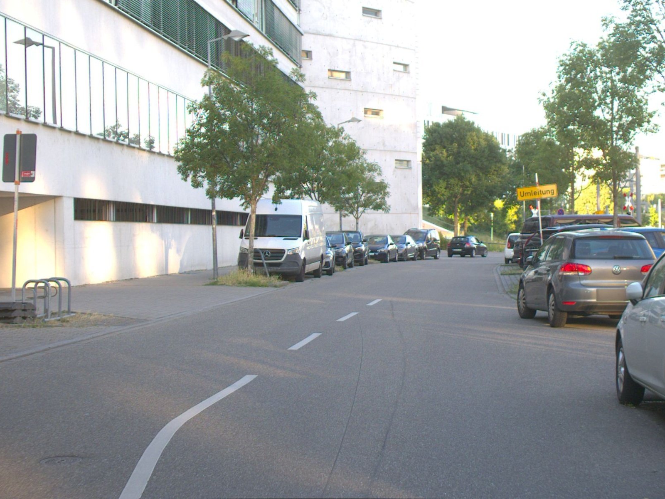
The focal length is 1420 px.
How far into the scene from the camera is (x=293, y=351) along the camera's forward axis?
1814 cm

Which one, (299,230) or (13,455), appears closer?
(13,455)

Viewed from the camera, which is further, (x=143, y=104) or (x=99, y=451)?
(x=143, y=104)

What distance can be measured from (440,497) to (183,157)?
136 ft

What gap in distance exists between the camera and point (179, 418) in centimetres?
1165

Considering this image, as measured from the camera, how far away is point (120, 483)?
8788 millimetres

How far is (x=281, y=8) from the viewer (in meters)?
70.8

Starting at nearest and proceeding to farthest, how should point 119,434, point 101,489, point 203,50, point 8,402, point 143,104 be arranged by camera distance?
point 101,489, point 119,434, point 8,402, point 143,104, point 203,50

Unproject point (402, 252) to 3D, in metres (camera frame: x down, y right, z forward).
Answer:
(0.15, 3.61, 73.95)

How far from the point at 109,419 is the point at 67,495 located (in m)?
3.34

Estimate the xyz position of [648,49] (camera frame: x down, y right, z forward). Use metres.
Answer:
(-3.63, 5.79, 26.14)

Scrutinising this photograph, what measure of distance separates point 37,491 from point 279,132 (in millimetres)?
32463

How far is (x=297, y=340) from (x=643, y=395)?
8563 mm

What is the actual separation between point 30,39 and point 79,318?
10.3m

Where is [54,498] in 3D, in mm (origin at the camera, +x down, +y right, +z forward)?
(1425, -1602, 8183)

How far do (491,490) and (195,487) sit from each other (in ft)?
5.85

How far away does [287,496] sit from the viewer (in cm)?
833

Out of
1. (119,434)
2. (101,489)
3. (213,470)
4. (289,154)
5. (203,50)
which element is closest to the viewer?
(101,489)

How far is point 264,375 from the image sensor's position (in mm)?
15257

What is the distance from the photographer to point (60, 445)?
10.2 m

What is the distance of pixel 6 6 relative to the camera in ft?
101

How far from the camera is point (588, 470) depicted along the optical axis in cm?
930

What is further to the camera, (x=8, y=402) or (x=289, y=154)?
(x=289, y=154)
